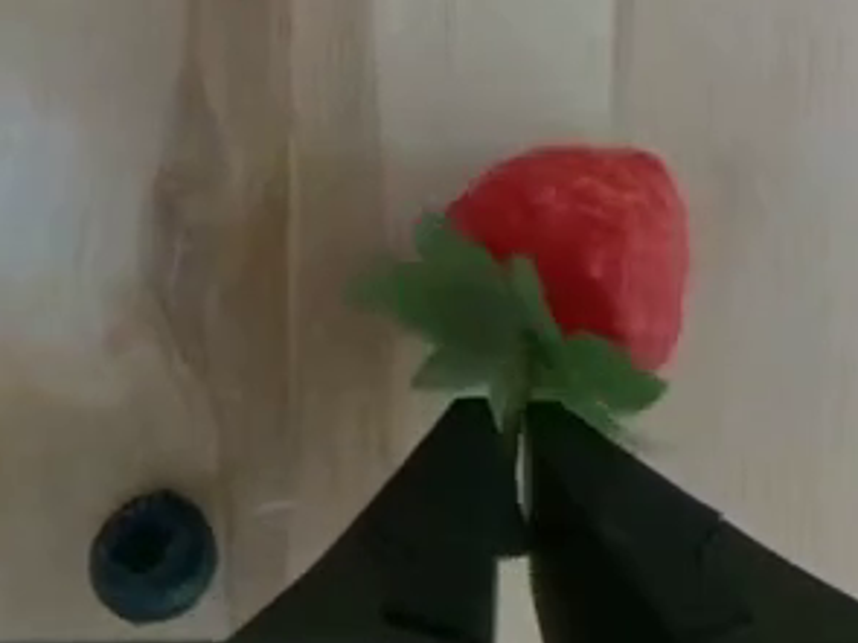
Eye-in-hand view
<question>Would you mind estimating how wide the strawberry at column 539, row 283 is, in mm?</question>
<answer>42</answer>
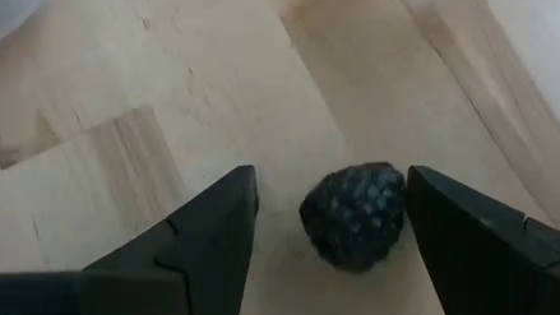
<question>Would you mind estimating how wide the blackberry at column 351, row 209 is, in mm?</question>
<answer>25</answer>
